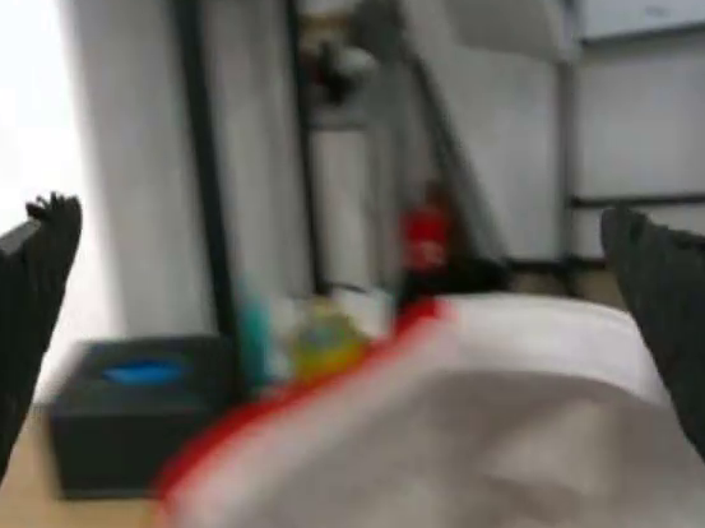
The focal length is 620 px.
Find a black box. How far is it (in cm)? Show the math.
Location: (134, 399)
Endpoints: (49, 424), (226, 410)
Size in pixels = √((226 - 49)² + (424 - 410)²) = 178 px
Physical size ≈ 19.4 cm
Depth = focal length × physical size / size in pixels = 620 × 19.4 / 178 = 67.6 cm
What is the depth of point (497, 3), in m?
1.55
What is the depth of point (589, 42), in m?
2.37
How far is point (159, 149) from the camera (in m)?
0.91
